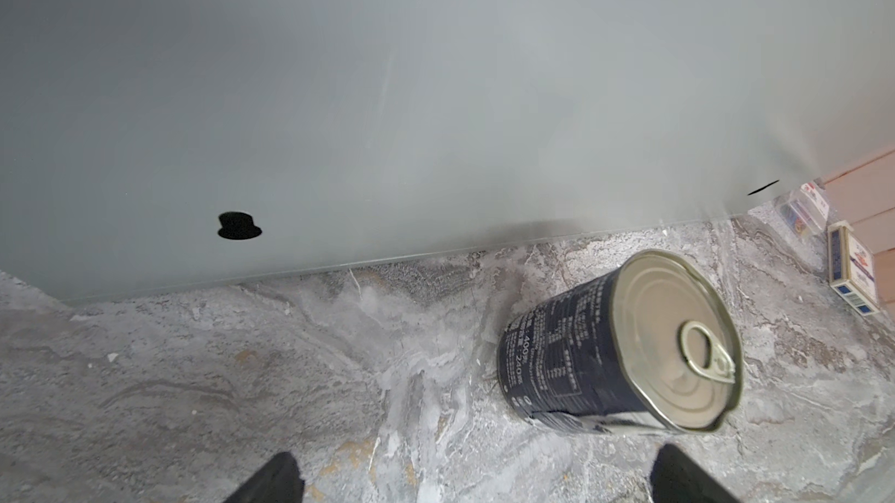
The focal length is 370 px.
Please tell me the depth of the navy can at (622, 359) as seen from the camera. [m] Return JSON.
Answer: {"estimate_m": 0.144}
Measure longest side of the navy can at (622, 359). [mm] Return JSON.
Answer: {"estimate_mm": 125}
